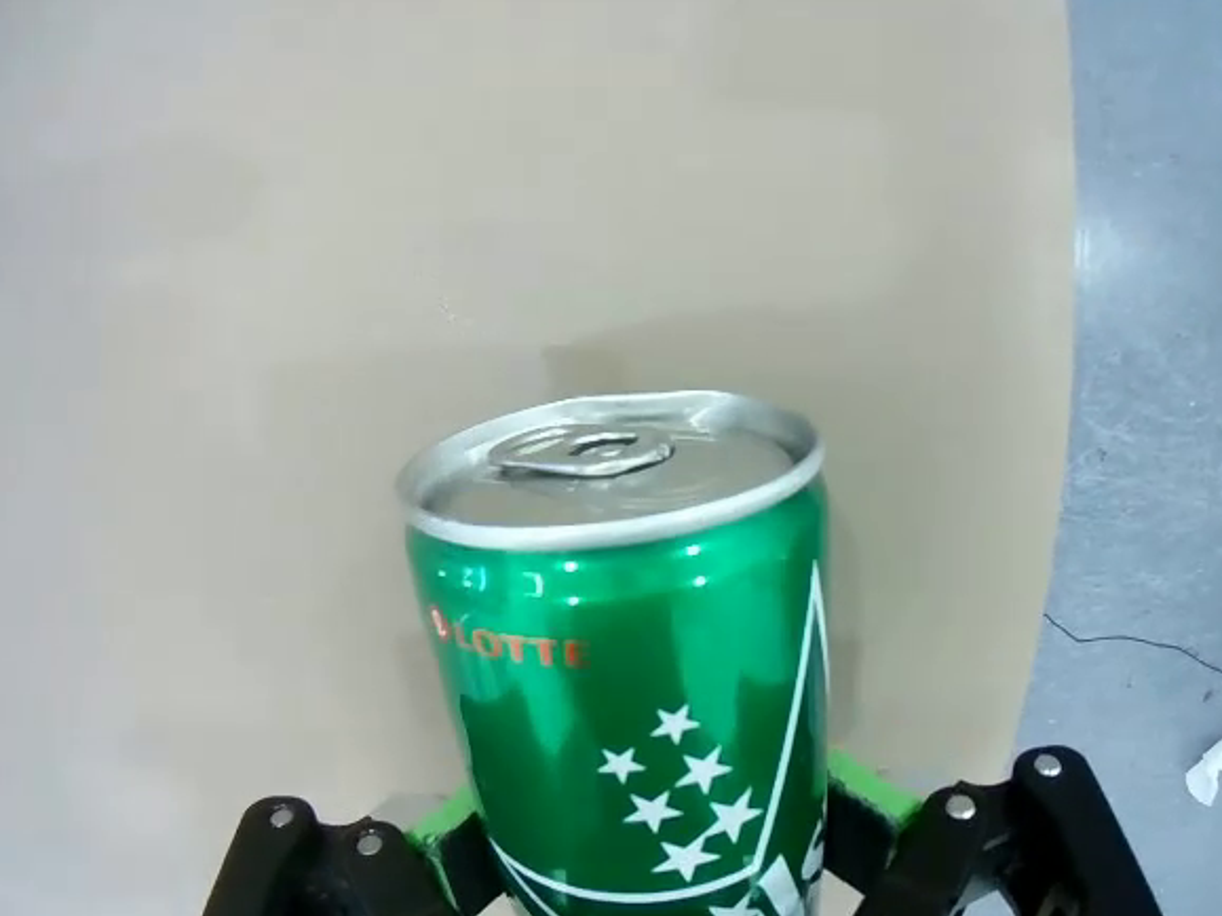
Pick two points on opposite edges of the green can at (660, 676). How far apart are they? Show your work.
Actual size ≈ 5.1 cm
Edges: (444, 682), (826, 673)
Size in pixels = √((826 - 444)² + (682 - 673)²) = 382 px
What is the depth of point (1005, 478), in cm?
14.2
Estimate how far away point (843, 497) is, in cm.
14.4
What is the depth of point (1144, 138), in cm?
84.1
